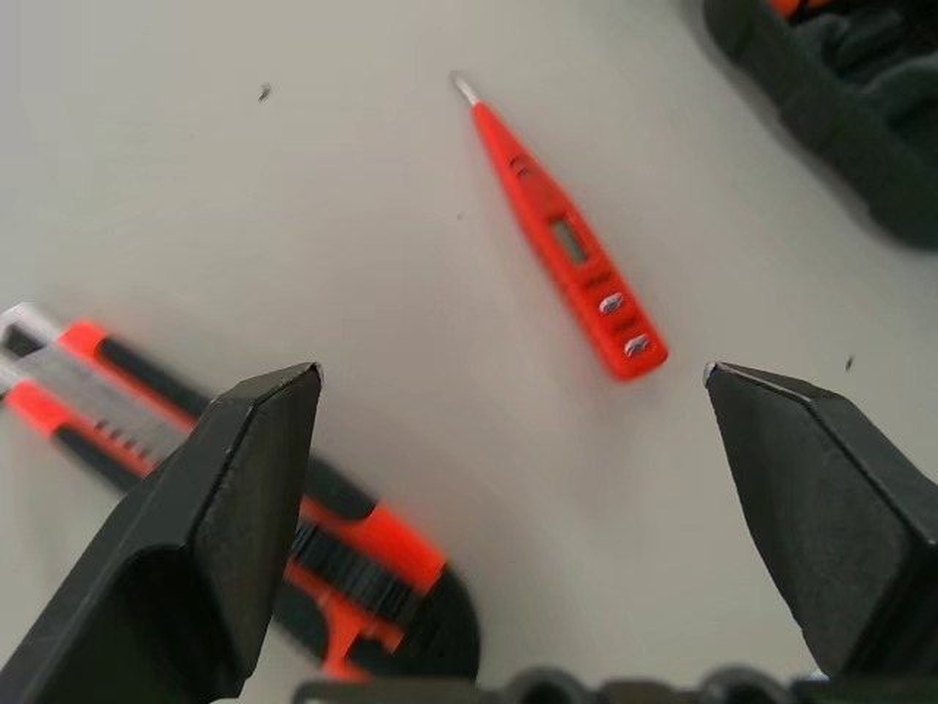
Is the orange-and-black-handled screwdriver at 623,336 more than 31 millimeters wide, edge to edge?
no
Which is closest to the camera between the tool case at 847,66 and the orange-and-black-handled screwdriver at 623,336?
Going with the orange-and-black-handled screwdriver.
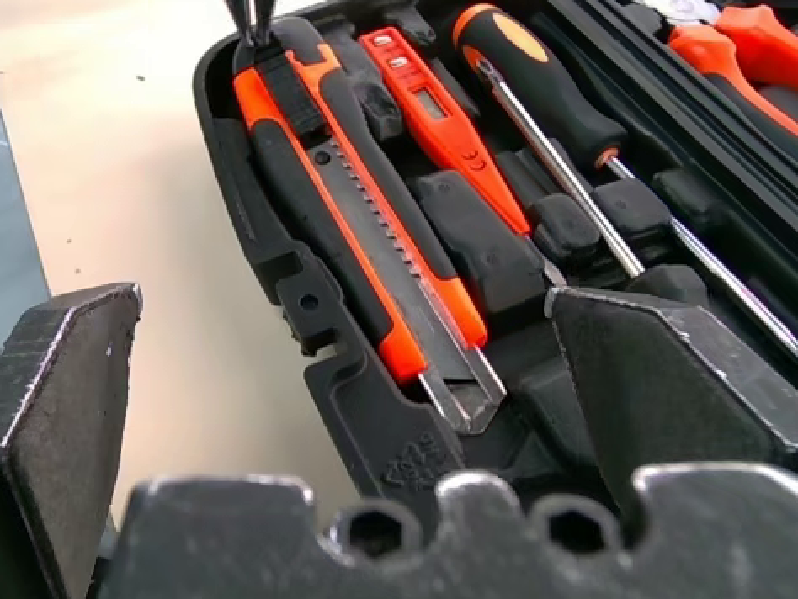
Is the orange-and-black screwdriver at 327,170 more than 20 millimeters wide, edge to edge?
yes
